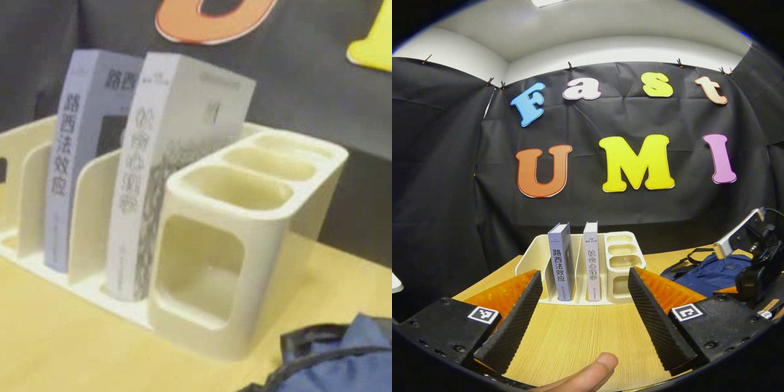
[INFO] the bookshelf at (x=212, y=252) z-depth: 34 cm
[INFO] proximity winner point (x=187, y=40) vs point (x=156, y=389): Point (x=156, y=389)
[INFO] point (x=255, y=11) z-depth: 78 cm
